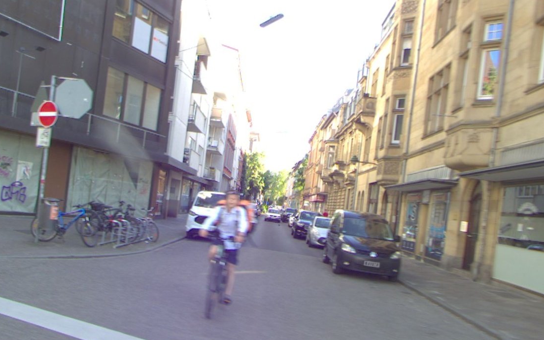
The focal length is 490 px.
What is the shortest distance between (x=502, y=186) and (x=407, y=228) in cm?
946

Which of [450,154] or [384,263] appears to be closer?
[384,263]

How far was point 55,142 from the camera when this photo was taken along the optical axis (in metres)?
16.8

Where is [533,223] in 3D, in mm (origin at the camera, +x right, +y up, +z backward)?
(6281, -1288, -12267)

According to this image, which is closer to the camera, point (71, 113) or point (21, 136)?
point (71, 113)

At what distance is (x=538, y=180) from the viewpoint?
12456 mm

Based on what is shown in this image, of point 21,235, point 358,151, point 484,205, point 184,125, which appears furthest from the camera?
point 358,151

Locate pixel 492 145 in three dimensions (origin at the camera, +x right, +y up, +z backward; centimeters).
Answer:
(645, 67, -1502)

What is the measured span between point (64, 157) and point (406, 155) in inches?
616

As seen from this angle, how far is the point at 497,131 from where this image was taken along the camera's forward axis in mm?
14937

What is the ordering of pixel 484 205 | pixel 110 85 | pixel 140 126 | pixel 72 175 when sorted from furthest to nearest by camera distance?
pixel 110 85 → pixel 140 126 → pixel 72 175 → pixel 484 205

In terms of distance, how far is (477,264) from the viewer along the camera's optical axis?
1500 cm

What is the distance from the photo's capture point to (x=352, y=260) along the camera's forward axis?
12.9m

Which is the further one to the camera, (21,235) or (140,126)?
(140,126)

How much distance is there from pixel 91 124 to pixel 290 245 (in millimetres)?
10849

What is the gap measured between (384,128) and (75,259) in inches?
800

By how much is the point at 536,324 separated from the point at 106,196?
52.2 ft

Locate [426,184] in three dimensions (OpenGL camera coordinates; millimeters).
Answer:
(5471, -519, -17921)

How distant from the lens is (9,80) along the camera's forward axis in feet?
50.1

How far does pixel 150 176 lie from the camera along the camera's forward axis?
22285mm

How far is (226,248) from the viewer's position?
7116 mm

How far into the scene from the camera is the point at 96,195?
19.2 metres

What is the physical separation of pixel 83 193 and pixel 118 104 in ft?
22.0
